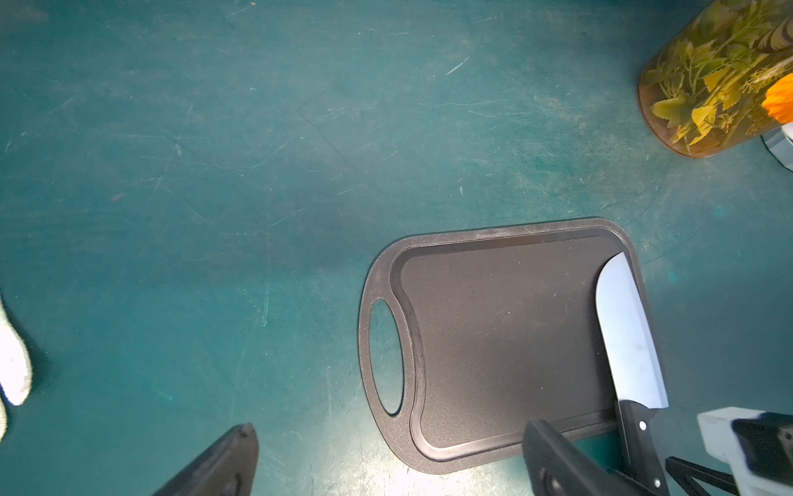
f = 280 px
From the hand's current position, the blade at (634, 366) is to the right.
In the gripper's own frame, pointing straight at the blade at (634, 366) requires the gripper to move down.
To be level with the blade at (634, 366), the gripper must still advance 149 mm.
